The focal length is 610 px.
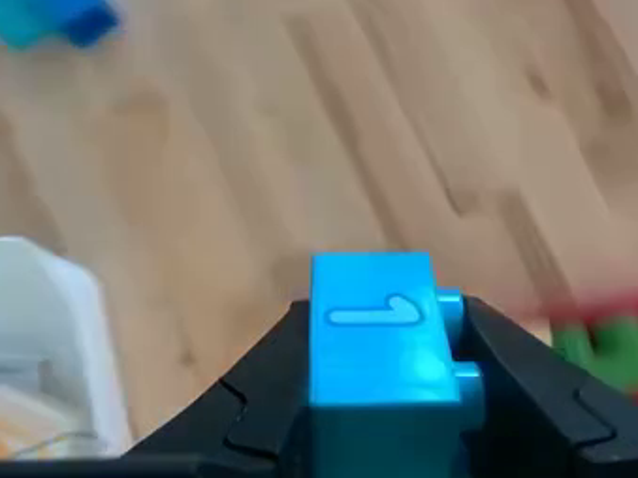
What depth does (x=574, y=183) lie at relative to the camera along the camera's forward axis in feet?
1.214

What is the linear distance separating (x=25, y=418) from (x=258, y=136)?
0.653ft

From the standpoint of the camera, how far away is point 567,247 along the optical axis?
367 millimetres

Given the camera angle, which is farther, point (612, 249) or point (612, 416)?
point (612, 249)

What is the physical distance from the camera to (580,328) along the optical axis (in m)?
0.344

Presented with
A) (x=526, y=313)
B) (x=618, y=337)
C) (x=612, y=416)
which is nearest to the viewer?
(x=612, y=416)

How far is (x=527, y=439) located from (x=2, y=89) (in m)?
0.392

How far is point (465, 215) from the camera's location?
36.9 centimetres

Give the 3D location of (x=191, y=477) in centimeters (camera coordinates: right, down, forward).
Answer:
(-0.8, 1.4, 3.7)

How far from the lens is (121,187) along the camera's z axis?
0.371 meters

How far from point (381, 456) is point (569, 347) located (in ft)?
0.935

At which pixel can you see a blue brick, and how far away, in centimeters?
(386, 337), 8.5 centimeters

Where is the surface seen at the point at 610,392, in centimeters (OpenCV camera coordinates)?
(3.4, 1.8, 7.0)

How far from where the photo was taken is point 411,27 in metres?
0.379

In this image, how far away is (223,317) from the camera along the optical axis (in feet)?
1.193

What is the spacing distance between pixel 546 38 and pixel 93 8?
27.3 centimetres

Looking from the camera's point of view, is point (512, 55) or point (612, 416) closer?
point (612, 416)

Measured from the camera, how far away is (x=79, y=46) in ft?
1.223
